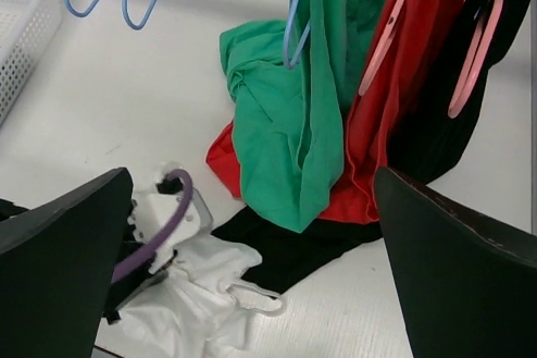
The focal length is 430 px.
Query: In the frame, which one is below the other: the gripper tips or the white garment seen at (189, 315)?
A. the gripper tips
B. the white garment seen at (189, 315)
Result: B
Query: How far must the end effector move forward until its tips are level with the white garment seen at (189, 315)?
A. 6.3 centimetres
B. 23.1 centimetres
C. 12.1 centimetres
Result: A
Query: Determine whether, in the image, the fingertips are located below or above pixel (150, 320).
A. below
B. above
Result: B
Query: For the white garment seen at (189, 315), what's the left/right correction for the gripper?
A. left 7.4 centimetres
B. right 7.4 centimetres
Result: A
